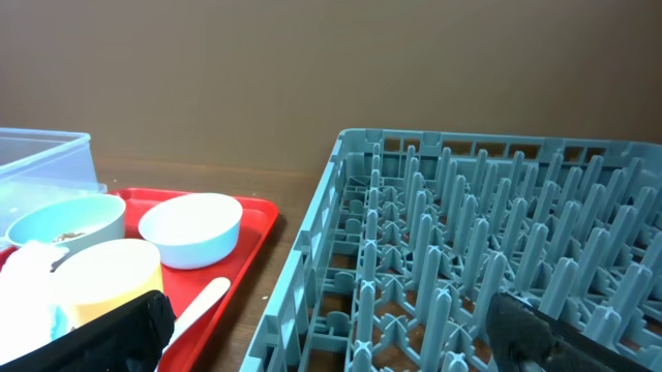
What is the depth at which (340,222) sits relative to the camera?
0.472 m

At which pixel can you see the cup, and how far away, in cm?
(103,274), 25.5 cm

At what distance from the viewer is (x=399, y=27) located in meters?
0.523

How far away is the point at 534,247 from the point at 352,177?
12.60 inches

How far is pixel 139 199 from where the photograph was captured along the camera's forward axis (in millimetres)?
540

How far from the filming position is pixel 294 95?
599mm

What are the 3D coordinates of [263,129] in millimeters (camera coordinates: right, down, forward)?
(-122, -105, 637)

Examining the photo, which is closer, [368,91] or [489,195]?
[489,195]

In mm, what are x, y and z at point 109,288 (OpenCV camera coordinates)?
(-160, 76, 243)

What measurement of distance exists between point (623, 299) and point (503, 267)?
109 millimetres

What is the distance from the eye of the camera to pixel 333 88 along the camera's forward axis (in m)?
0.581

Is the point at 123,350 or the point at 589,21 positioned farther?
the point at 589,21

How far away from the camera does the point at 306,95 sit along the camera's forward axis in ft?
1.951

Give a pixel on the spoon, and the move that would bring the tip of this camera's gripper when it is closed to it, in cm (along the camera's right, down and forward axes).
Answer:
[197, 304], offset (-12.9, 8.3, 23.5)

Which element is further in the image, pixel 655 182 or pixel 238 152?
pixel 238 152

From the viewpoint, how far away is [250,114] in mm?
628

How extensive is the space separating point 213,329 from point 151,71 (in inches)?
20.84

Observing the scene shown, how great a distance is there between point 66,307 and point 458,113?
558mm

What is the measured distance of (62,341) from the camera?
2.50 inches
